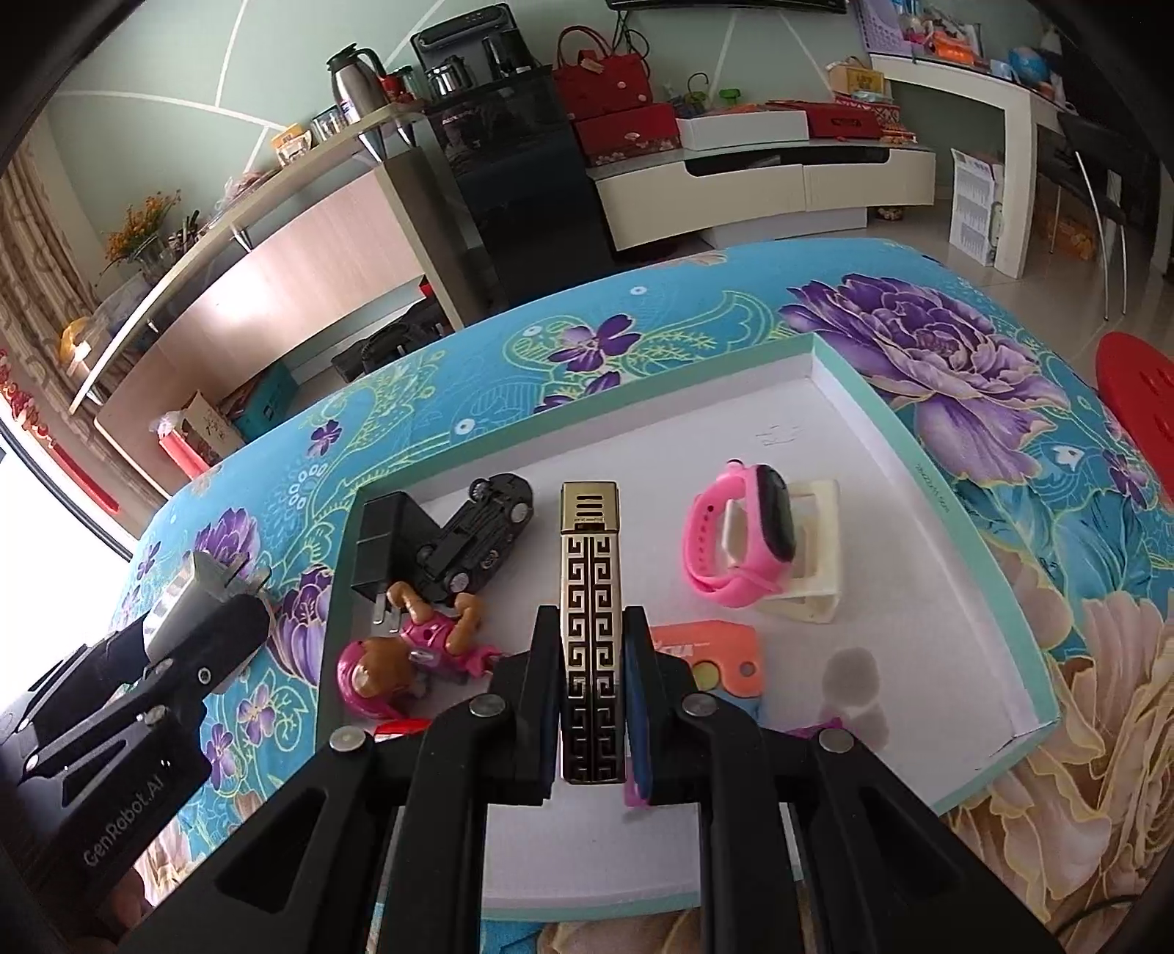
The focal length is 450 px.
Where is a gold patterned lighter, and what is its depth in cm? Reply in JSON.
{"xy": [588, 574], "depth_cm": 10.9}
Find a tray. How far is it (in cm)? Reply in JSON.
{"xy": [927, 660], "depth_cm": 13.2}
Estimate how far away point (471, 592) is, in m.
0.206
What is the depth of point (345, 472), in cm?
31.5
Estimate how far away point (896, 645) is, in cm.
14.1
